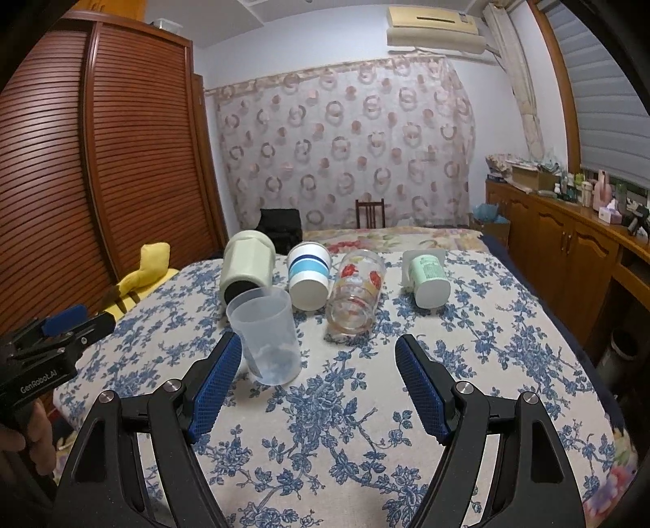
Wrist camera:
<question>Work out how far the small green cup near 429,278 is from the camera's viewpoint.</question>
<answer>That's 0.275 metres.</answer>
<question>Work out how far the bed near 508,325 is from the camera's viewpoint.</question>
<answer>That's 0.231 metres.</answer>
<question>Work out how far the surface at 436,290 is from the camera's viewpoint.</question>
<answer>That's 0.278 metres.</answer>
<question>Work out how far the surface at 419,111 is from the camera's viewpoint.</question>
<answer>That's 1.633 metres.</answer>
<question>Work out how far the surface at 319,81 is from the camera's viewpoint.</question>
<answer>That's 1.682 metres.</answer>
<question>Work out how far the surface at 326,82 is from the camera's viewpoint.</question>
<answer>That's 1.679 metres.</answer>
